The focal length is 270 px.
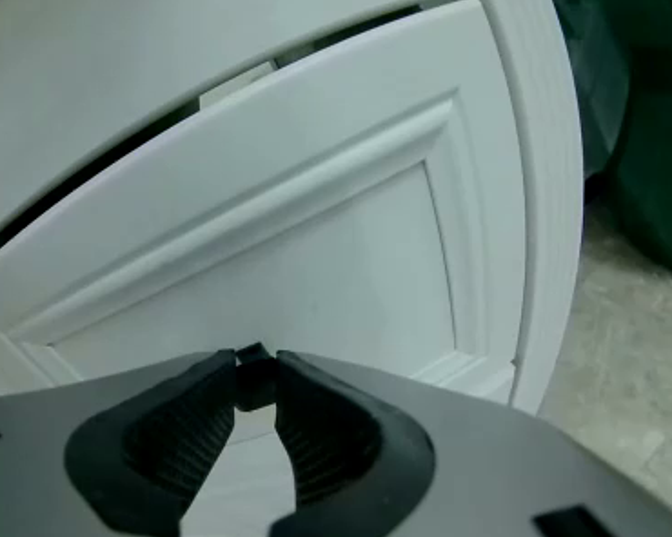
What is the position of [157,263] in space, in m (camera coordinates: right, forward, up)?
(-0.068, 0.091, 0.000)

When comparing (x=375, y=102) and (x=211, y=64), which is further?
(x=375, y=102)

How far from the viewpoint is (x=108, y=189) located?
0.064 metres

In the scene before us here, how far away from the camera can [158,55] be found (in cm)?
5.2

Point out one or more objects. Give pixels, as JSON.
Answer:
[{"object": "drawer", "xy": [284, 242]}]

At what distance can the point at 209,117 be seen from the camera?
6.5cm

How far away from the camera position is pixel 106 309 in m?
0.096

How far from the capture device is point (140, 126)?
61 mm

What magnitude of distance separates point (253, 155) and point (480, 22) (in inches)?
3.93

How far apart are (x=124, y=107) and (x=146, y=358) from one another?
10.6cm

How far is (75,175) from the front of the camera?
0.063 meters

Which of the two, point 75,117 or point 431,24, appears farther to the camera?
point 431,24

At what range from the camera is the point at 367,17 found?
6.7cm

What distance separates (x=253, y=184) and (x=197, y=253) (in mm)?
33

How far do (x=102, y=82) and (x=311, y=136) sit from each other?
6.8 cm

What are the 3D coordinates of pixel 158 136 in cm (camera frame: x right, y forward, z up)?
(-5.1, 6.3, 3.8)

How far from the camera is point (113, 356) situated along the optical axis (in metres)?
0.100
